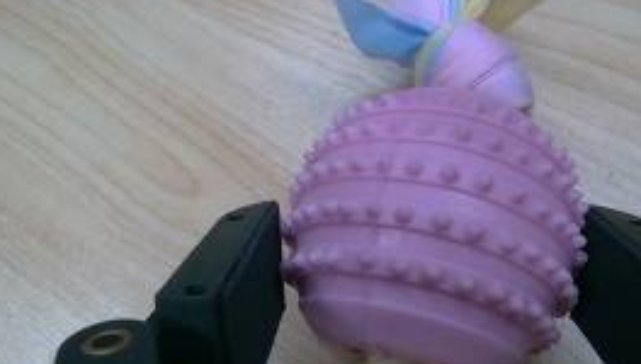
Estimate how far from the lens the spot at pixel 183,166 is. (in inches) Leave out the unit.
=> 5.9
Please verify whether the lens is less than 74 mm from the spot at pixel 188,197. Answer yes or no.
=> no
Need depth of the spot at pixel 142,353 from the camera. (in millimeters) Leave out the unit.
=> 65
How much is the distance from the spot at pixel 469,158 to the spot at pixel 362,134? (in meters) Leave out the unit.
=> 0.016
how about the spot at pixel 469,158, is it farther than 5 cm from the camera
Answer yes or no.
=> yes
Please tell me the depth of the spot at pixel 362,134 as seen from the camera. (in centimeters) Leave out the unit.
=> 7.9
